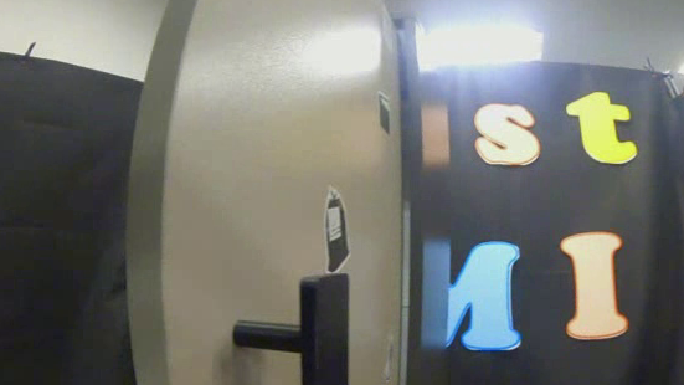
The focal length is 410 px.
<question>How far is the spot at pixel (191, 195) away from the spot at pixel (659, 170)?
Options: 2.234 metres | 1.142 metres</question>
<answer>1.142 metres</answer>
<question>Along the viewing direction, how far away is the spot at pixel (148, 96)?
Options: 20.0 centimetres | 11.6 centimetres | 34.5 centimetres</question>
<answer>11.6 centimetres</answer>
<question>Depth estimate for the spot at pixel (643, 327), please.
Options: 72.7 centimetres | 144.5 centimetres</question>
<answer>72.7 centimetres</answer>
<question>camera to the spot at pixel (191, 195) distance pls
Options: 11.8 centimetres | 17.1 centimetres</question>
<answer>11.8 centimetres</answer>
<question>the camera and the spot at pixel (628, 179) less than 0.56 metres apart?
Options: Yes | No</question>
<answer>No</answer>
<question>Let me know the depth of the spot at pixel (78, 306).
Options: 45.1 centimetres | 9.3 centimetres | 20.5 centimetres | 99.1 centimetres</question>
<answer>99.1 centimetres</answer>
